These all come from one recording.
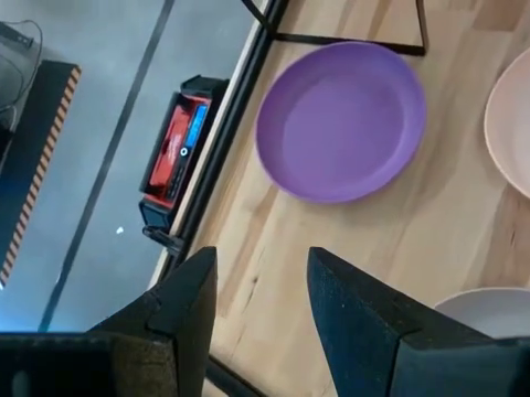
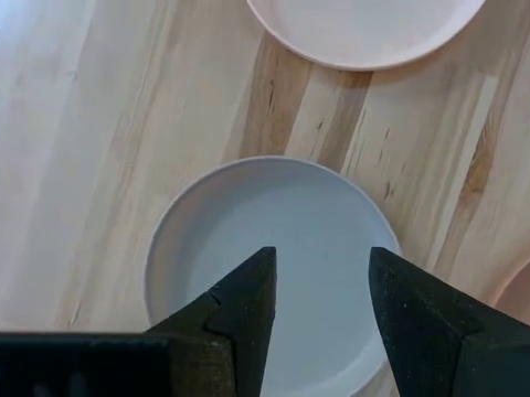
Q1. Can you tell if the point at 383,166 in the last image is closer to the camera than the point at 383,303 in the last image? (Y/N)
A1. N

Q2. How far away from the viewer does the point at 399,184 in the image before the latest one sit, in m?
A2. 0.407 m

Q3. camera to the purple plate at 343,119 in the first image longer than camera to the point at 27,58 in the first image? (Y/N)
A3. N

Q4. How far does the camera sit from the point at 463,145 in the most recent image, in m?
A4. 0.251 m

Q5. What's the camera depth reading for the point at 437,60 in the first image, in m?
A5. 0.414 m

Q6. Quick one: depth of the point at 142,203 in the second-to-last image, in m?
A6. 1.137 m

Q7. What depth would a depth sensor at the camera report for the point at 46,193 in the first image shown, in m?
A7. 2.079 m

